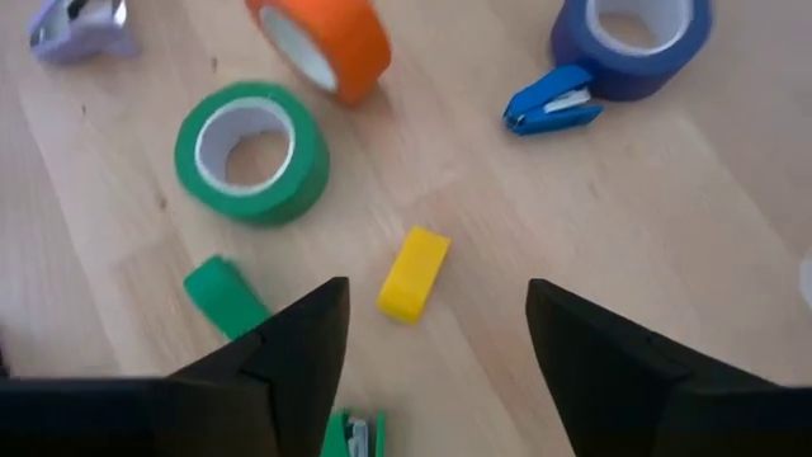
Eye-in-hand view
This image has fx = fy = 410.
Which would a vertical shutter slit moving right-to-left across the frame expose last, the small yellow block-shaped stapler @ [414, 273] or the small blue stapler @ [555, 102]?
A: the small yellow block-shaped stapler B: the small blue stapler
A: the small yellow block-shaped stapler

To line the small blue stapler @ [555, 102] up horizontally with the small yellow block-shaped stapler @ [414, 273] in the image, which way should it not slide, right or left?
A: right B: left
A: right

